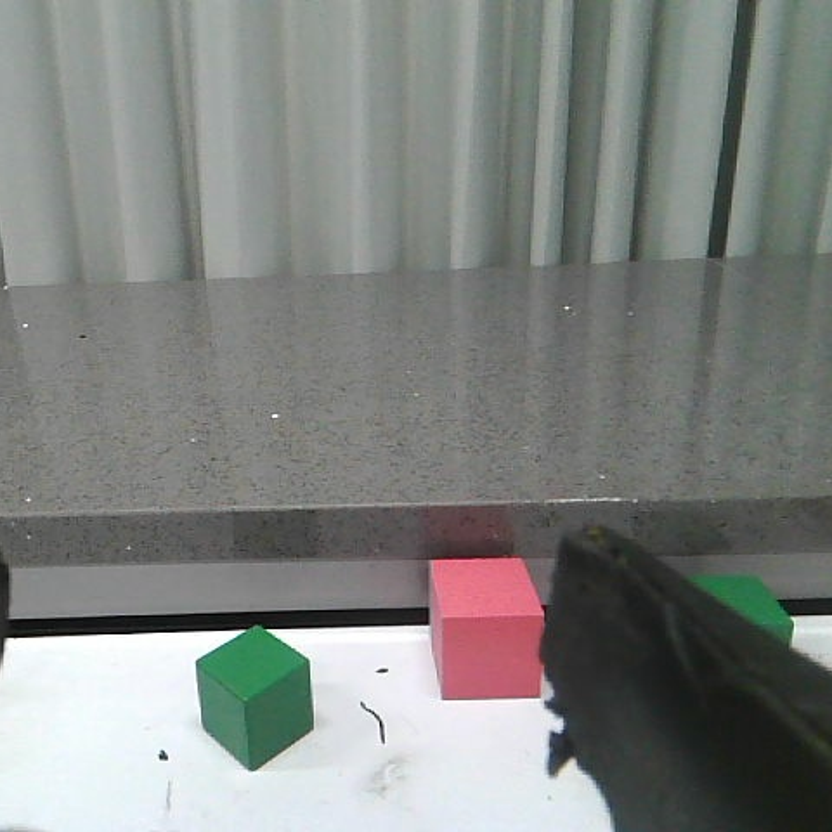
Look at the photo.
Operator: Suppose the frame gets spun around a half turn. Would the green cube at (253, 699) then be to the left or right of the pink cube at (486, 626)? Return JSON.
Robot: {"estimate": "right"}
Operator: Would sliding the pink cube at (486, 626) leftward in the image start closing the horizontal gap to the green cube at (253, 699)? Return JSON.
Robot: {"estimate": "yes"}
